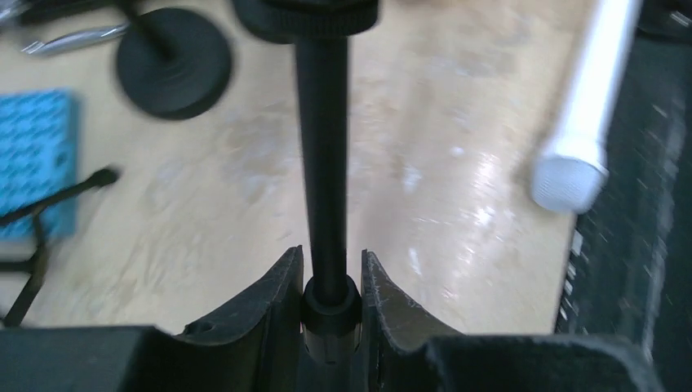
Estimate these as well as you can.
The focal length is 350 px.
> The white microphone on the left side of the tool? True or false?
false
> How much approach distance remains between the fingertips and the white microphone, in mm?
About 103 mm.
